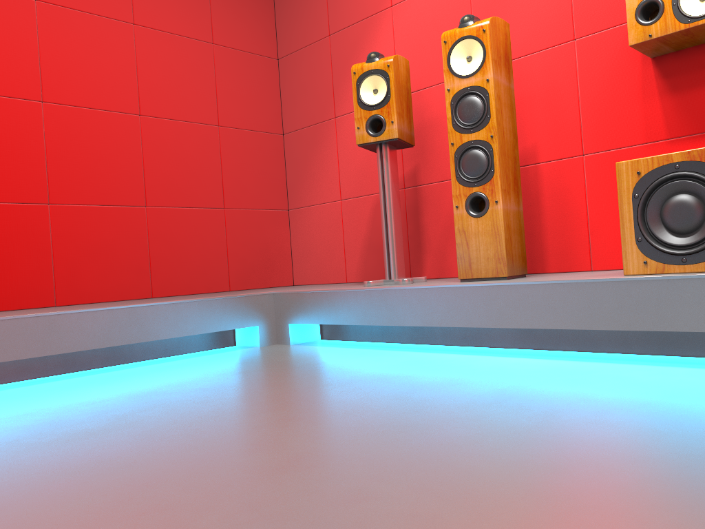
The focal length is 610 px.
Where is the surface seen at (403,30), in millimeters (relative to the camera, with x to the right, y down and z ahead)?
(276, -1259, 3288)

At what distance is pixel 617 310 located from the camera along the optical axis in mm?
1771

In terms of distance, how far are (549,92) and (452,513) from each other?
2330mm

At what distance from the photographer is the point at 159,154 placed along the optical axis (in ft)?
11.2

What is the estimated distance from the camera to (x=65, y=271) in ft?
9.87

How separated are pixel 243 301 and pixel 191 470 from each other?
174cm

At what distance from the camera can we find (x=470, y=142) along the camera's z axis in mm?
2379

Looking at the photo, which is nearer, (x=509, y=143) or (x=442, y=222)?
(x=509, y=143)

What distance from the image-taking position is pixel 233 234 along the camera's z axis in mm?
3719

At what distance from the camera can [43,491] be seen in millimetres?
1009

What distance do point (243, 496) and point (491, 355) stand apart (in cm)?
135

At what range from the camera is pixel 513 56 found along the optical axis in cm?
284

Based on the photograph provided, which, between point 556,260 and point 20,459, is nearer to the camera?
point 20,459

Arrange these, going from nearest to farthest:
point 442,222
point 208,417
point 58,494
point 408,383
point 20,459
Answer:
1. point 58,494
2. point 20,459
3. point 208,417
4. point 408,383
5. point 442,222

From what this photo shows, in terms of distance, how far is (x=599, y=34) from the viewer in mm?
2556

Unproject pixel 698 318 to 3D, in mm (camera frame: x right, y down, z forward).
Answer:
(920, 144, 1623)

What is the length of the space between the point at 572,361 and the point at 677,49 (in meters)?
1.33

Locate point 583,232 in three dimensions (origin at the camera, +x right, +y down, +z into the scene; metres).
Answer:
(1.00, -0.14, 2.64)

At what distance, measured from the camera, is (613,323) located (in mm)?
1782

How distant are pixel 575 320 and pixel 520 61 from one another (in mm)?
1462

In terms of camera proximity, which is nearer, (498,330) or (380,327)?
(498,330)

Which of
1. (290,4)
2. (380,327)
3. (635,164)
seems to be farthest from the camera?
(290,4)

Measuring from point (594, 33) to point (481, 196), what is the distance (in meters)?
0.91
